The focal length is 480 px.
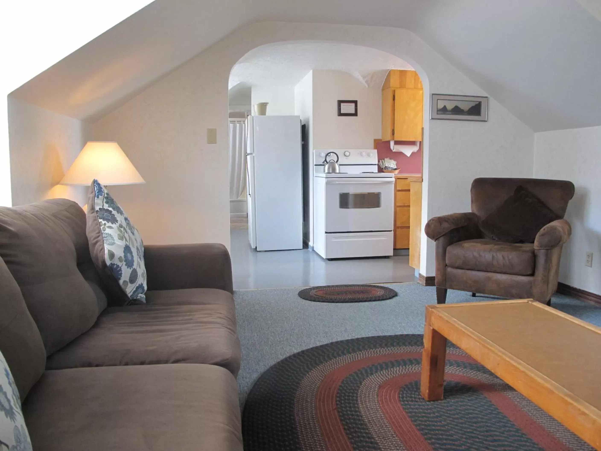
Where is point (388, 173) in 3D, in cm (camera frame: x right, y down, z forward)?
(101, -60, 545)

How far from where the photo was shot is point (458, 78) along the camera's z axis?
3832 millimetres

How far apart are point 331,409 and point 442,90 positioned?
9.28ft

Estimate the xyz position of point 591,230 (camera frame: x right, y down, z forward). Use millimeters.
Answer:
(2068, 37, 3396)

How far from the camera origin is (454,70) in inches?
150

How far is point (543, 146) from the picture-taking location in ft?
12.7

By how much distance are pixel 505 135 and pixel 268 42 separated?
6.74ft

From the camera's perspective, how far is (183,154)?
11.4 ft

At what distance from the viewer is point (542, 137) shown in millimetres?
3889

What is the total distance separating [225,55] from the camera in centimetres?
345

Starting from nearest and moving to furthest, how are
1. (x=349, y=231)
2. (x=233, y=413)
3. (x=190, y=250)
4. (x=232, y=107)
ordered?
(x=233, y=413), (x=190, y=250), (x=349, y=231), (x=232, y=107)

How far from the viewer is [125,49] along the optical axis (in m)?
2.32

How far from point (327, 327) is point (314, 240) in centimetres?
289

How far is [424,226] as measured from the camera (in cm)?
399

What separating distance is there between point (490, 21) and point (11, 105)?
109 inches

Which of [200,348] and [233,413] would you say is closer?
[233,413]

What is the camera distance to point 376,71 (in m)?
5.61

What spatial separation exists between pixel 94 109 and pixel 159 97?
1.74 ft

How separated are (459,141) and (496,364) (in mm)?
2728

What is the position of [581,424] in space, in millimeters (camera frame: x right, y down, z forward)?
(661, 468, 1127)

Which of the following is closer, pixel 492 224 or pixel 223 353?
pixel 223 353

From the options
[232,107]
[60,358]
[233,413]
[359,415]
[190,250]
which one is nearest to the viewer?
[233,413]
